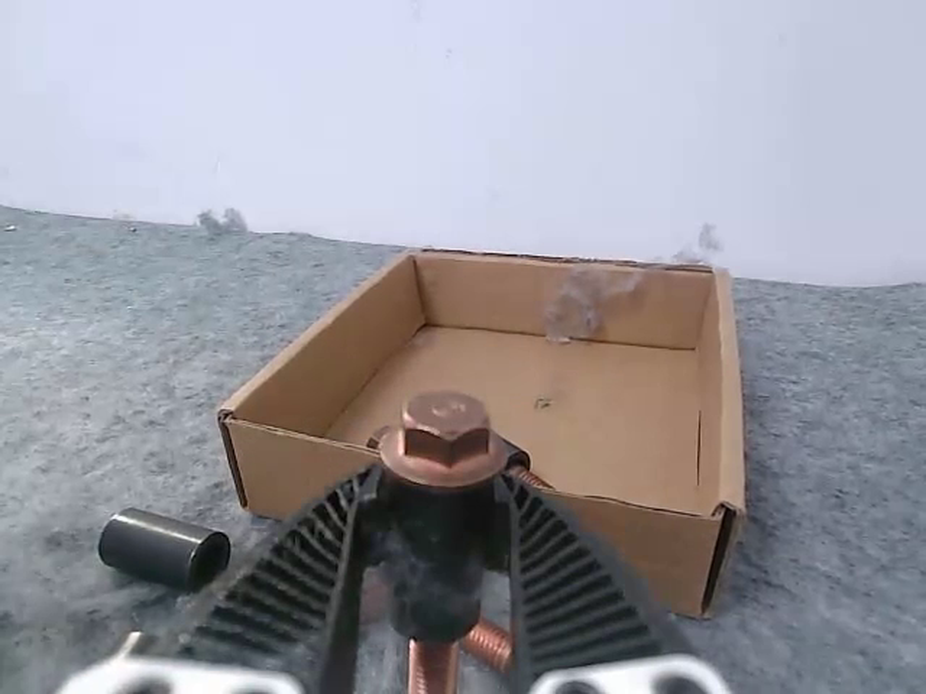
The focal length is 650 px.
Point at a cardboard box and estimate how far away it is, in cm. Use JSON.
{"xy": [625, 415], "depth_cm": 26.2}
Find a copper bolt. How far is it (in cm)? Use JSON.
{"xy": [431, 661], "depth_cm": 12.3}
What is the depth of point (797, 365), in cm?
29.8
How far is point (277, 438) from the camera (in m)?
0.200
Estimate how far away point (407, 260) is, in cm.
31.9
